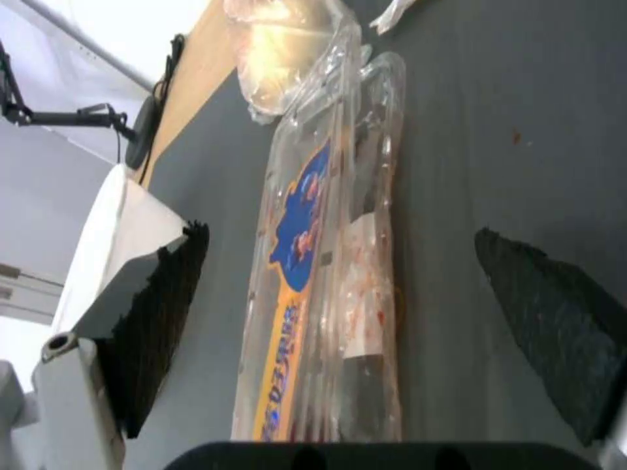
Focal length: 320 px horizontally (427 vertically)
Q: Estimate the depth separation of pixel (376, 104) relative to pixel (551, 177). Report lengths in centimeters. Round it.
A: 8 centimeters.
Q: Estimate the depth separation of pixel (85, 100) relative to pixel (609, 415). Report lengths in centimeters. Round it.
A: 88 centimeters.
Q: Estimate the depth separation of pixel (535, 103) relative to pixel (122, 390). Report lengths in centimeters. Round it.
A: 7 centimeters.
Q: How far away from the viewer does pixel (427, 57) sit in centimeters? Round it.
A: 19 centimeters.
